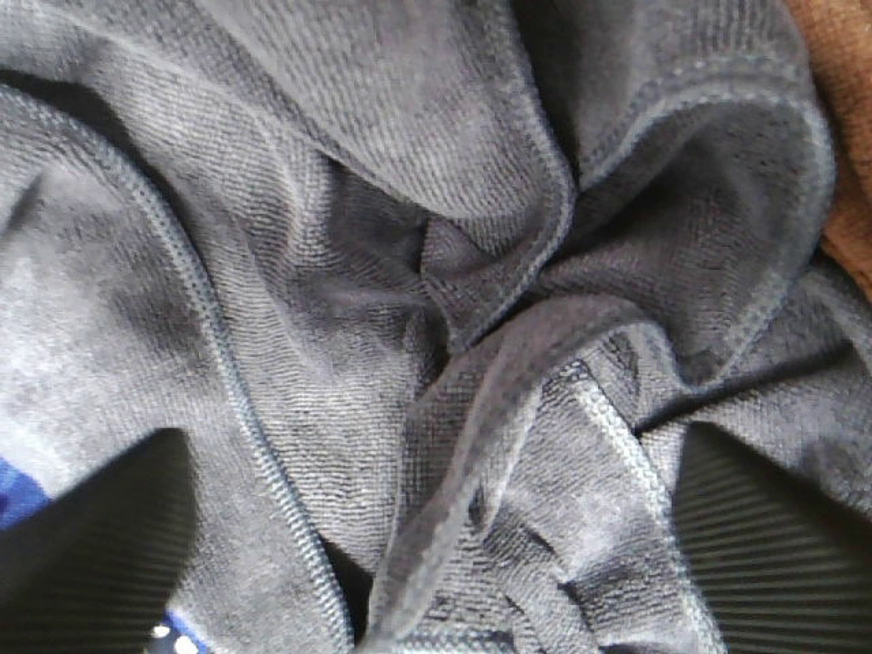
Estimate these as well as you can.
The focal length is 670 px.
How far to the left or right of where the gripper is pointing is the towel at (342, 273)? -> Left 2.1 centimetres
What vertical jog, in the end effector's frame, puts the fingertips in line with the towel at (342, 273)? -> Up 2.1 centimetres
The towel at (342, 273): how far in front of the fingers, along the direction the hand points? -> 5.0 centimetres
